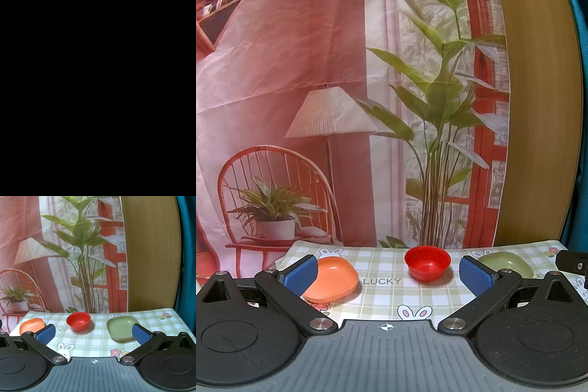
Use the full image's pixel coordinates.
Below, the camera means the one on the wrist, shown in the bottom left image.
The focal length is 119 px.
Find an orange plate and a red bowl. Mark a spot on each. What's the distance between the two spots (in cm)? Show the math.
Orange plate: at (32, 325), depth ≈ 59.1 cm
Red bowl: at (78, 321), depth ≈ 61.0 cm
Offset in the image plane ≈ 27.3 cm
Depth offset = 61.0 - 59.1 = 1.9 cm
Distance = √(offset in the image plane² + depth offset²) = √(27.3² + 1.9²) = 27.4 cm
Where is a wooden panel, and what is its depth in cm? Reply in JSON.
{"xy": [151, 249], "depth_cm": 52.2}
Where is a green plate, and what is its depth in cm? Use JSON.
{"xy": [121, 329], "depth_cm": 53.2}
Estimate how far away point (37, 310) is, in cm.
78.3
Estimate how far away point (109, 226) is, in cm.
48.5
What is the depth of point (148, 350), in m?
0.06
